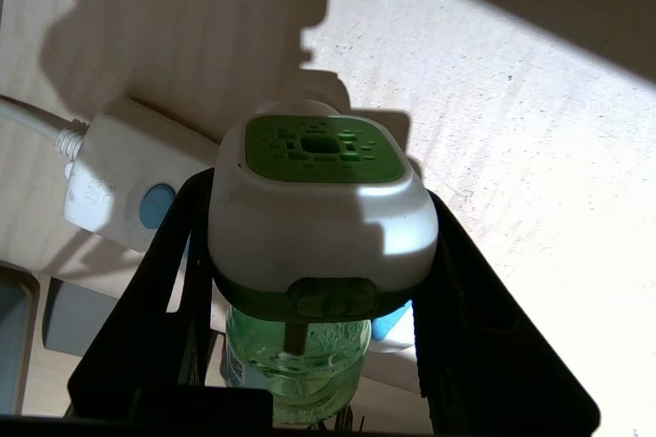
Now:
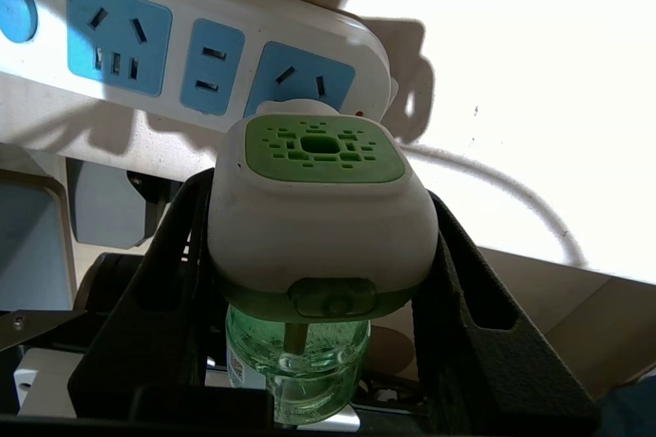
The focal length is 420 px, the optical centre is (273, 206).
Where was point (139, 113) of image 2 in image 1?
hidden
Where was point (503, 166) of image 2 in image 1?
hidden
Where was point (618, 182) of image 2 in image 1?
[624, 367]
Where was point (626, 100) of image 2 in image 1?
[628, 298]
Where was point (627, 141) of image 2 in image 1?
[630, 332]
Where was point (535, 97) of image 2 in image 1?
[554, 288]
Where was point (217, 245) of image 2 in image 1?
on the gripper
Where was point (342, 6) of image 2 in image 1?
hidden
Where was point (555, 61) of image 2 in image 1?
[570, 262]
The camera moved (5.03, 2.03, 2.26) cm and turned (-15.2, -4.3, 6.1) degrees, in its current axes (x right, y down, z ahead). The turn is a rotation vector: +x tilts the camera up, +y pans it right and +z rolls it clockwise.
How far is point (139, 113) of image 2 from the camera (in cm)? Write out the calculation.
Match in image 1: hidden, so can't triangulate
Depth ≈ 21.3 cm
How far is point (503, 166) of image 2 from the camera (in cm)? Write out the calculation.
Match in image 1: hidden, so can't triangulate
Depth ≈ 23.1 cm
